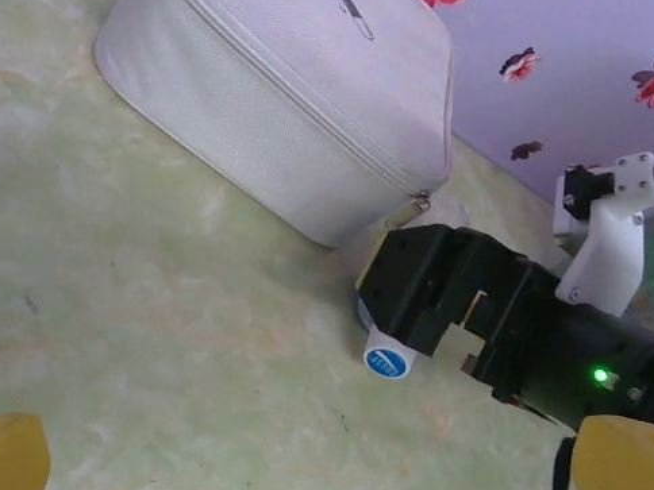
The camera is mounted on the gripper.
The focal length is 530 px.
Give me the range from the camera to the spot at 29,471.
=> 9.1cm
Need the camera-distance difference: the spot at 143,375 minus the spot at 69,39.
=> -6.1cm
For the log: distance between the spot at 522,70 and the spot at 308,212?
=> 39.4cm
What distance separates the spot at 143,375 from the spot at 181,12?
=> 18.7cm
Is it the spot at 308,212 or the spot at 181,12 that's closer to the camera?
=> the spot at 181,12
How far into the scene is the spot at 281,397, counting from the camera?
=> 30.1cm
